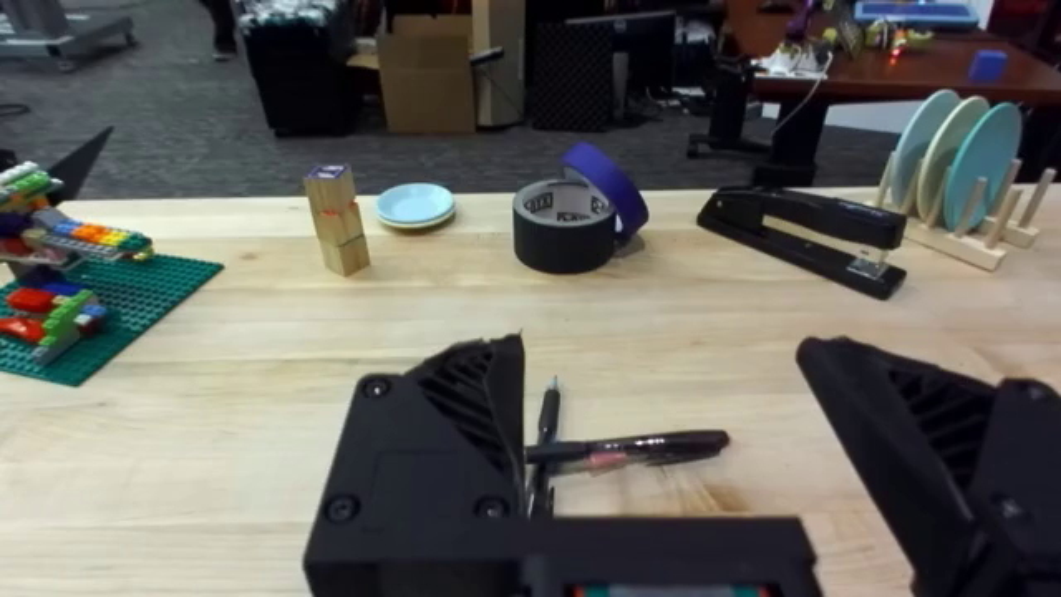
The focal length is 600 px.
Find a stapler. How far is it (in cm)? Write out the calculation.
Position in the image: (780, 221)
Edges: (711, 197), (886, 255)
Apparent size = sqrt((886 - 711)**2 + (255 - 197)**2) = 184 px
Physical size ~ 15.8 cm
Depth = focal length * physical size / apparent size = 600 * 15.8 / 184 = 51.5 cm
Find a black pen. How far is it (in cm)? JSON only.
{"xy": [539, 483], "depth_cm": 34.4}
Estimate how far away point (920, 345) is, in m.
0.448
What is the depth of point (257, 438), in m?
0.382
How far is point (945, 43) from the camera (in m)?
1.584
